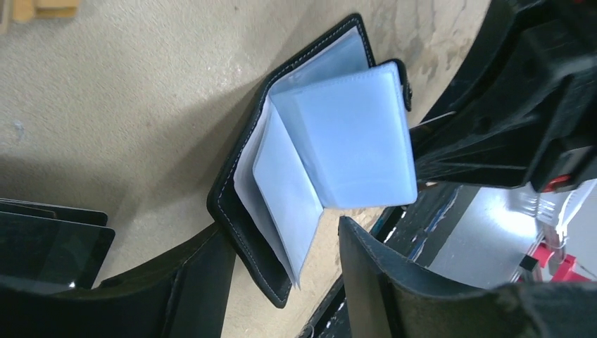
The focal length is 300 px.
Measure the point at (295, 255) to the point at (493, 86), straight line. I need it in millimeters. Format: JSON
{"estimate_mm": 125}
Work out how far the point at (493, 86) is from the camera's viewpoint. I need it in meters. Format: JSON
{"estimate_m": 0.13}
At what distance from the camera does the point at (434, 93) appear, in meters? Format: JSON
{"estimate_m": 0.27}
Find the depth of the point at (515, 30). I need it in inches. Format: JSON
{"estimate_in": 5}
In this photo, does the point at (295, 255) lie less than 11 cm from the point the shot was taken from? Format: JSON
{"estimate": false}
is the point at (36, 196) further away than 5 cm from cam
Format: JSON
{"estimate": true}
